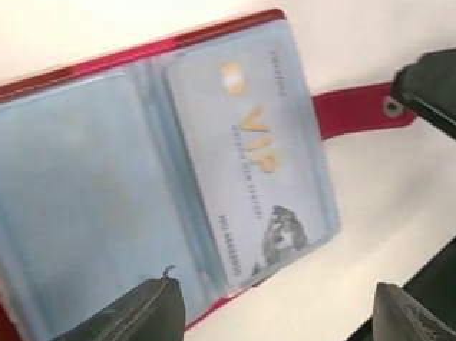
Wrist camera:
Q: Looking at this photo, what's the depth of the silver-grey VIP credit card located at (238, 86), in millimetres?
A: It's 243 millimetres away.
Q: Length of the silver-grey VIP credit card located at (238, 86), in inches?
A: Probably 3.7 inches.
